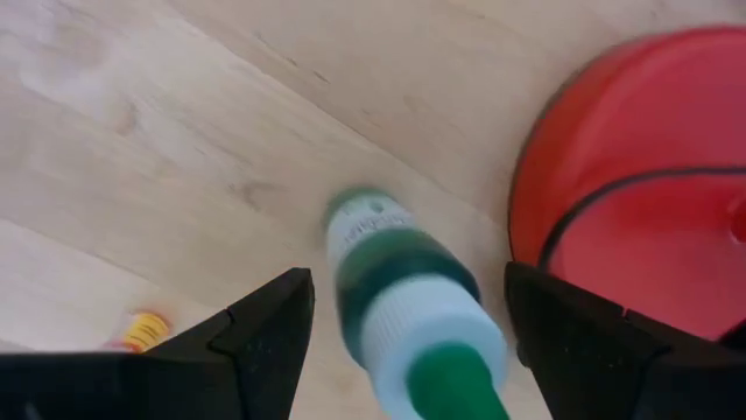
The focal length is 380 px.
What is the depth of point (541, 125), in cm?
16.3
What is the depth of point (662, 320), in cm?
17.3
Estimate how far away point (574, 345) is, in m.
0.076
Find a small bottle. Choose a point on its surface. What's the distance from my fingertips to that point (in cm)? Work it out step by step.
Where the fingertips would meet: at (410, 276), depth ~ 10.9 cm
Small bottle: at (423, 336), depth ~ 7.0 cm
Ahead = object depth - fingertip depth = 7.0 - 10.9 = -3.9 cm
Right of the fingertips ~ -0.1 cm
Down from the fingertips ~ 0.5 cm
Total distance = sqrt(ahead**2 + right**2 + down**2) = sqrt((-3.9)**2 + (-0.1)**2 + 0.5**2) = 3.9 cm
